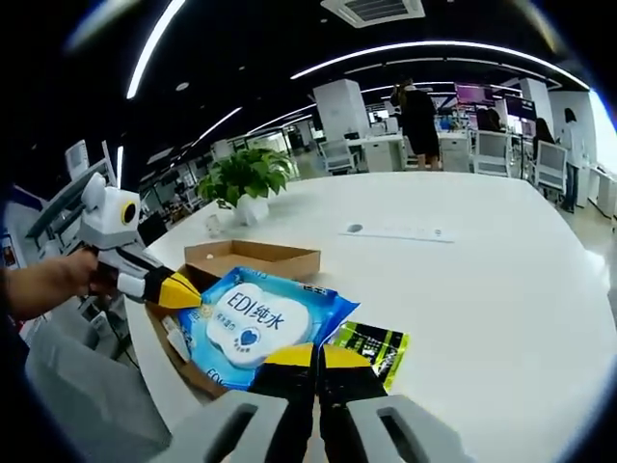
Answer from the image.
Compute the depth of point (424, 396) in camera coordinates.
6.3 inches
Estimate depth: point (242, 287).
7.7 inches
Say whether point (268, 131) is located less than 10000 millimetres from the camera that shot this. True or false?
True
